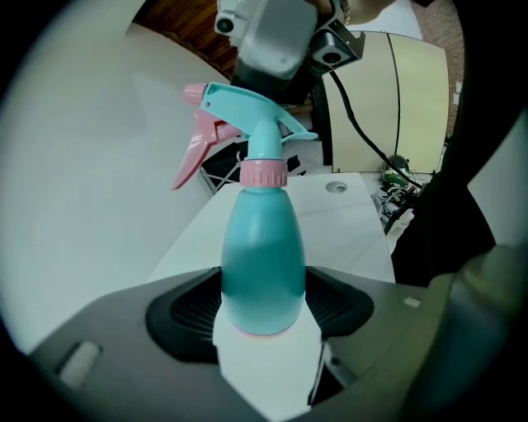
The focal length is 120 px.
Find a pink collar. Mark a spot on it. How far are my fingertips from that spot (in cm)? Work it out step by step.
Where the fingertips would meet: at (271, 265), depth ≈ 11.0 cm
Pink collar: at (264, 174), depth ≈ 6.5 cm
Ahead = object depth - fingertip depth = 6.5 - 11.0 = -4.5 cm
Right of the fingertips ≈ -0.7 cm
Down from the fingertips ≈ -7.1 cm
Distance = sqrt(ahead^2 + right^2 + down^2) = sqrt((-4.5)^2 + (-0.7)^2 + (-7.1)^2) = 8.4 cm
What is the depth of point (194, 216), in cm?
113.3
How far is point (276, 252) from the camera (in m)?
0.068
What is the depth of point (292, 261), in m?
0.072
